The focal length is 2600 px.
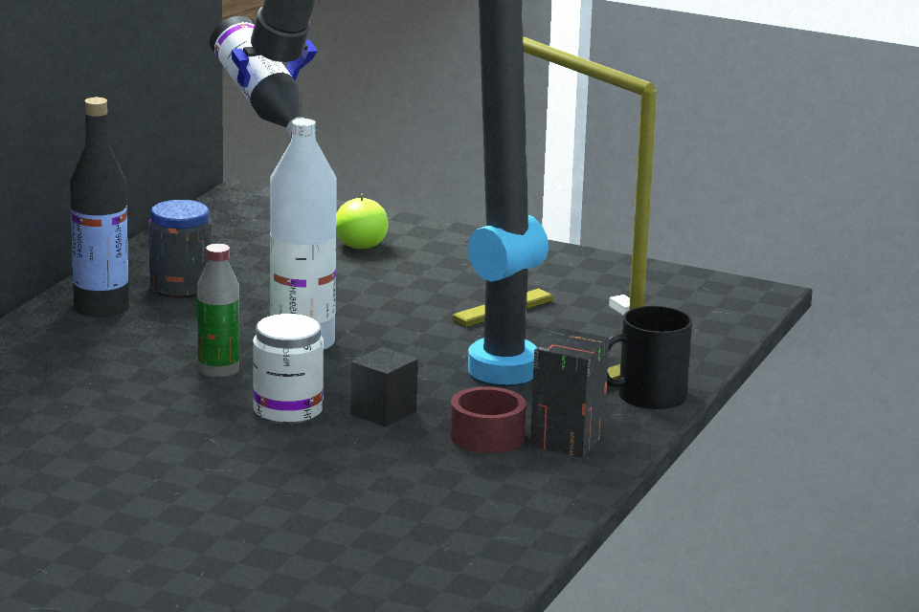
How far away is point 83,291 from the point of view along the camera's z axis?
356.9cm

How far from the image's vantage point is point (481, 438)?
10.537 ft

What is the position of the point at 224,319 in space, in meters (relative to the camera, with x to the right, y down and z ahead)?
(-0.305, 0.018, 3.378)

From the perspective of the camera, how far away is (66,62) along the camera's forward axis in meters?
3.629

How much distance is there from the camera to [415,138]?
269.97 inches

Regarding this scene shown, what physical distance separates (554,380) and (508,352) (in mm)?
223

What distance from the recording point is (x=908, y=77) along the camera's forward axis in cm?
747.4

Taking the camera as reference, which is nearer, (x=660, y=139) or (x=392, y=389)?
(x=392, y=389)

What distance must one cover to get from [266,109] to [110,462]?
64.7 cm

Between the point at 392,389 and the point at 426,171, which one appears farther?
the point at 426,171

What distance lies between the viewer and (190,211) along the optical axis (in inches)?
142.99

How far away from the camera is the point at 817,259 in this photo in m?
6.127

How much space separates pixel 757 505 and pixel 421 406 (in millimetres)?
1727

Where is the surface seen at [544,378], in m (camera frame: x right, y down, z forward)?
(0.104, 0.089, 3.196)

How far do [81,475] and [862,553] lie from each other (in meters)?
2.042

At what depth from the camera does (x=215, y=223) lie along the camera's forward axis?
3927 millimetres

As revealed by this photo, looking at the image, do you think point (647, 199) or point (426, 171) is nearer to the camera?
point (647, 199)
